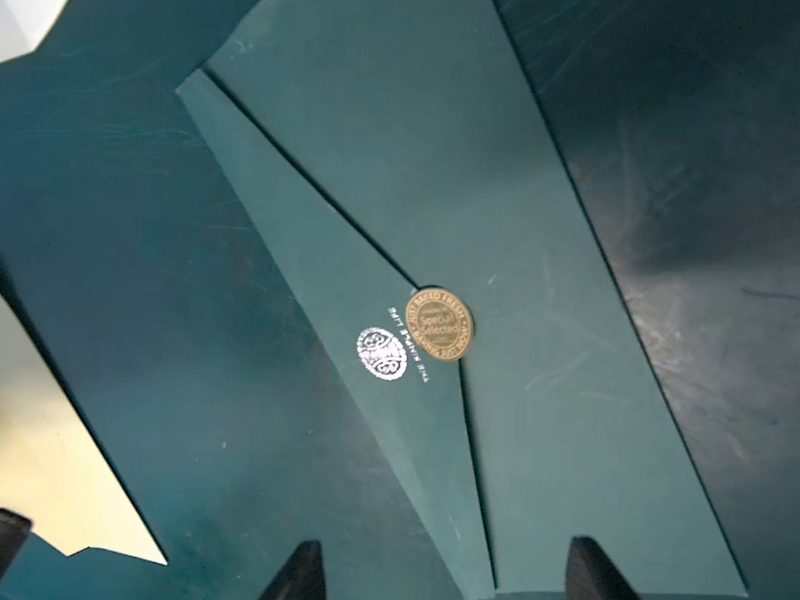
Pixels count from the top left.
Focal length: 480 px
vertical distance from gripper axis to the gold sticker (end-effector frame) (millimetres)? Answer: 10 mm up.
How far forward is the gold sticker, measured from the fingertips along where the gripper points (millimetres)? Answer: 79 mm.
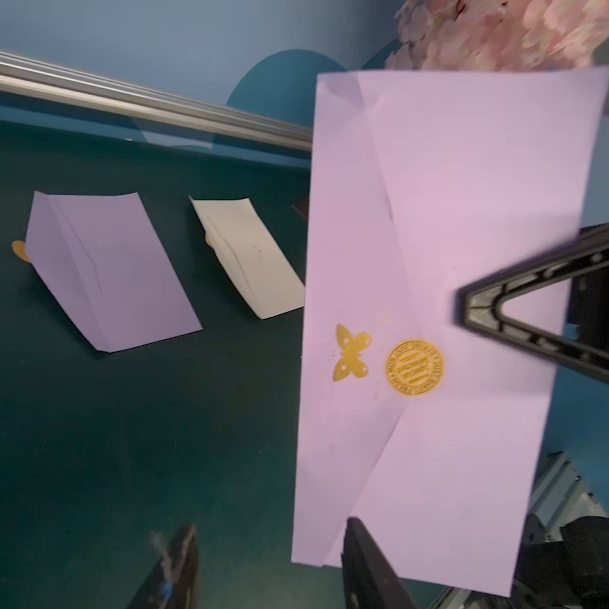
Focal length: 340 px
vertical distance from gripper axis to the round gold seal near x=414, y=367 (end-effector frame) (millimetres)? Answer: 8 mm up.
How far forward is the round gold seal near x=414, y=367, measured from the fingertips along where the gripper points (millimetres)? Answer: 64 mm.
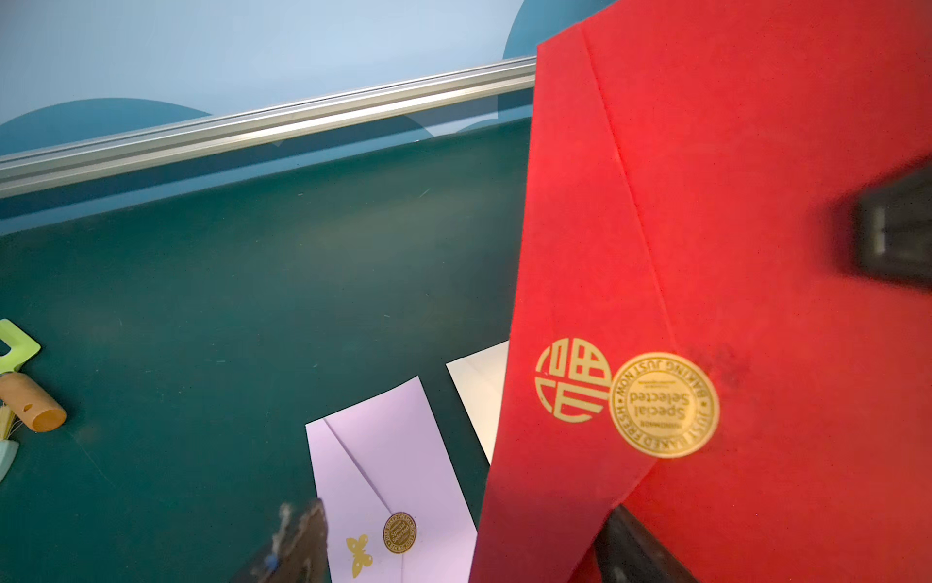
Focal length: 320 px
vertical distance from gripper axis to the round gold seal near x=664, y=404 (end-effector frame) (millimetres)? Answer: 33 mm up.
How far forward is the lilac envelope near x=384, y=478, measured from the fingertips along where the gripper points (millimetres)? Answer: 121 mm.
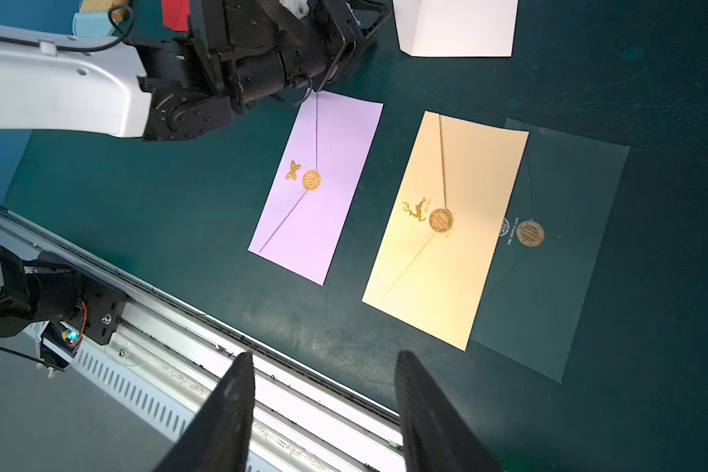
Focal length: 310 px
How far forward is the sealed purple envelope, measured from the fingertips along where the gripper points (millimetres)? Answer: 296 mm.
